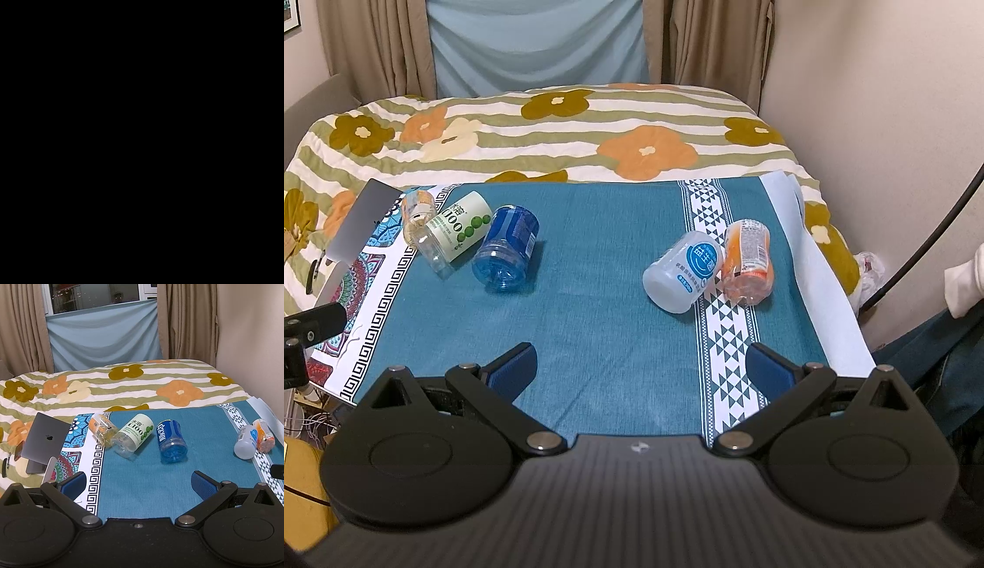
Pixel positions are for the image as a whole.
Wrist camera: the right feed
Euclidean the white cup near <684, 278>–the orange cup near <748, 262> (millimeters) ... 71
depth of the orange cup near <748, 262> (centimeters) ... 32
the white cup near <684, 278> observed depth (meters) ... 0.31
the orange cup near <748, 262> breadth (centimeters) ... 5
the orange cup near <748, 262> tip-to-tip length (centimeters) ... 10
